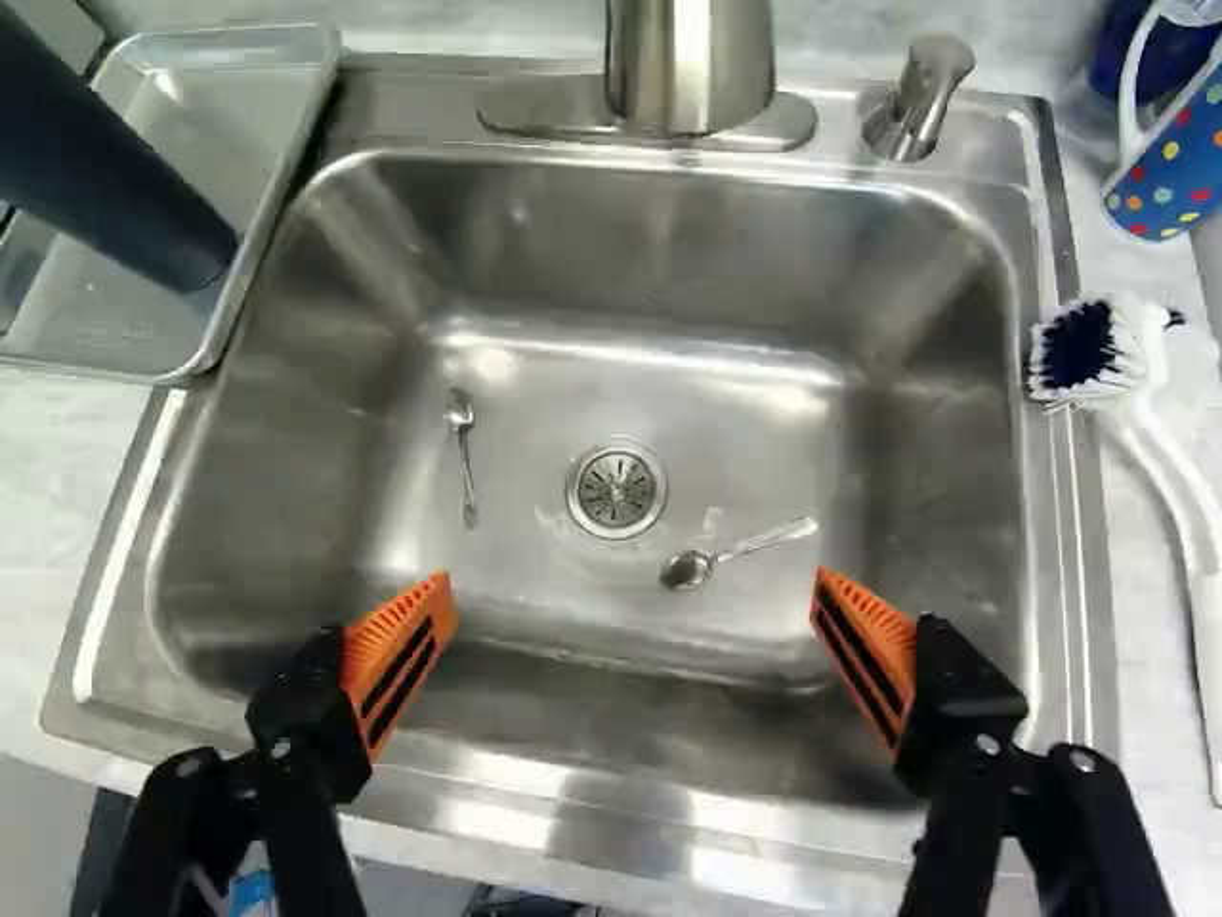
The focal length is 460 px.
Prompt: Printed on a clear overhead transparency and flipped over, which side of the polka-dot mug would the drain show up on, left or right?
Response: Right

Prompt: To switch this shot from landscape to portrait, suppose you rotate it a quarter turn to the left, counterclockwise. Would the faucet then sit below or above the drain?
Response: Above

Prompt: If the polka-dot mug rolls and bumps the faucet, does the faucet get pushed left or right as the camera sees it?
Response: Left

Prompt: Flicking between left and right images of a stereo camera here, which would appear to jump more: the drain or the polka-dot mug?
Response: The polka-dot mug

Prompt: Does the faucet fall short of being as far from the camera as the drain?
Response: Yes

